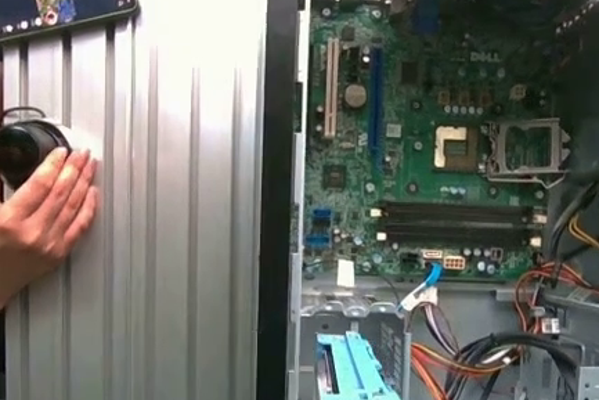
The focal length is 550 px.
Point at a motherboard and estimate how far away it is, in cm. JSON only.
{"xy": [436, 155], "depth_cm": 49.8}
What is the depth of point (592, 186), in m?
0.49
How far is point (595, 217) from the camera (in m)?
0.52
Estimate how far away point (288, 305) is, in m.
0.35
